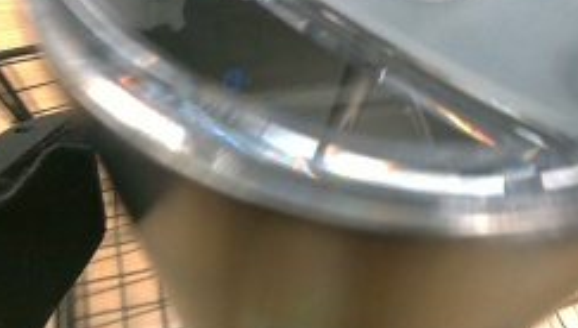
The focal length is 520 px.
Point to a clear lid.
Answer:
(386,29)

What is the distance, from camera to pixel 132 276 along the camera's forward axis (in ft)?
0.667

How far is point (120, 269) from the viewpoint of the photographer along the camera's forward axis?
0.205 m

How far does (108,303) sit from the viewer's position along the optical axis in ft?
0.652

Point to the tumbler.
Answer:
(353,241)

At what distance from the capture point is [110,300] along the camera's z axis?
199mm
